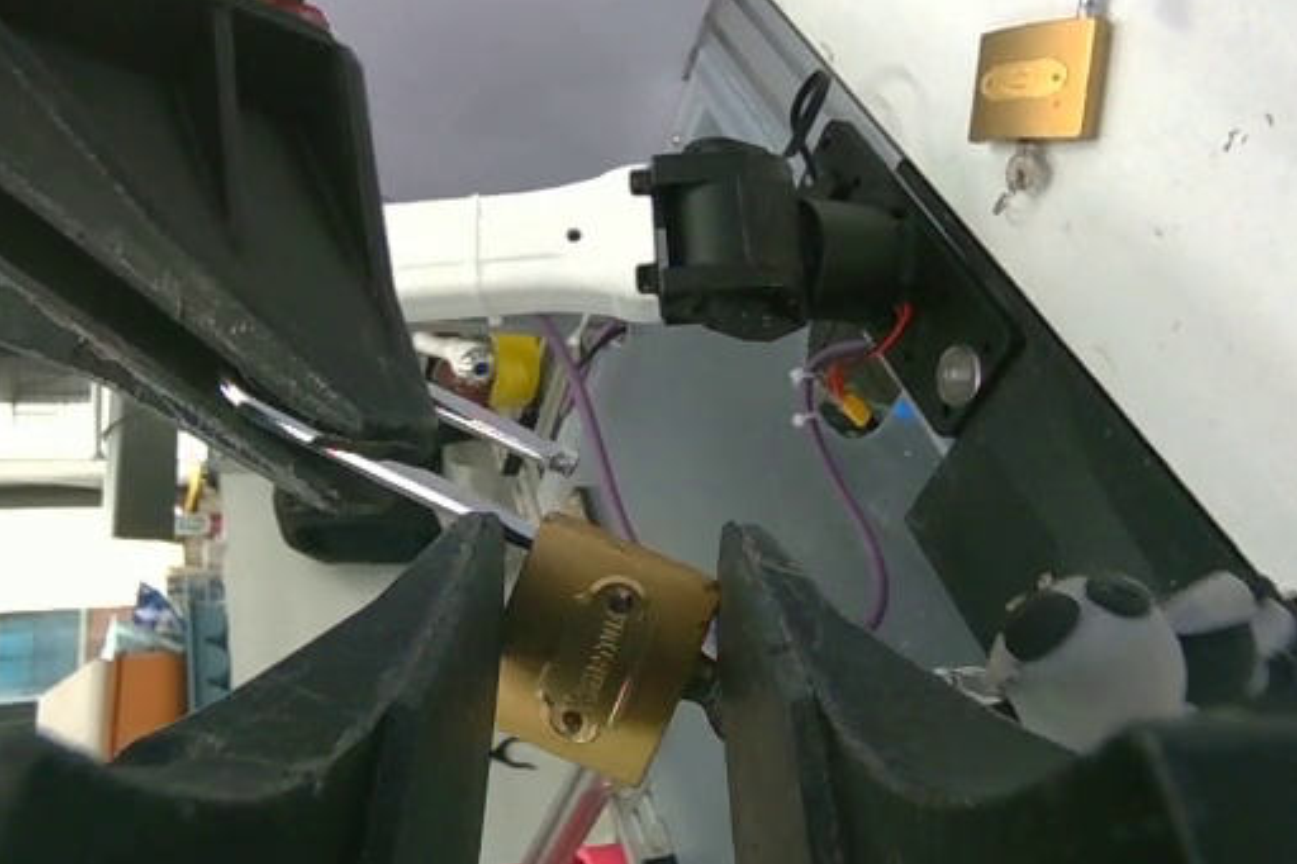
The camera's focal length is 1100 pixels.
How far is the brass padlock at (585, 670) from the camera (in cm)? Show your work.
True size ≈ 3.2 cm
Edges: (549, 754), (641, 545)
Size in the image = sqrt((641 - 549)^2 + (754 - 545)^2) = 228 px
Distance = focal length * true size / size in the image = 1100 * 3.2 / 228 = 15.4 cm
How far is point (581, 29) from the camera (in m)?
0.751
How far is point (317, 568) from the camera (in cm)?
271.0
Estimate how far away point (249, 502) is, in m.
2.837
